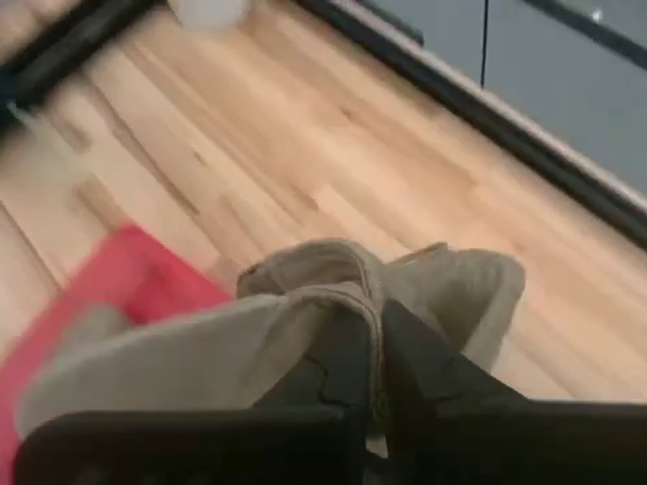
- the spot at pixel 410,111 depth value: 43.3 centimeters
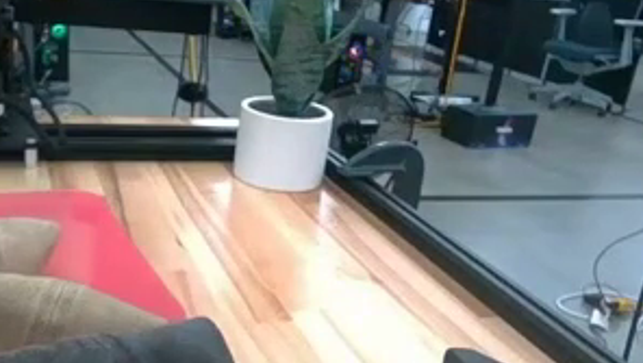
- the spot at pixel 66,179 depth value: 65.9 centimeters
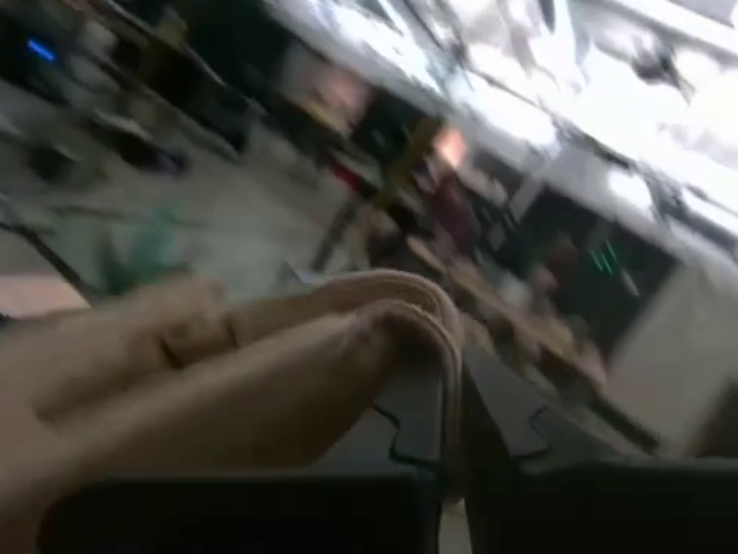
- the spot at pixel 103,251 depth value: 275.2 centimeters
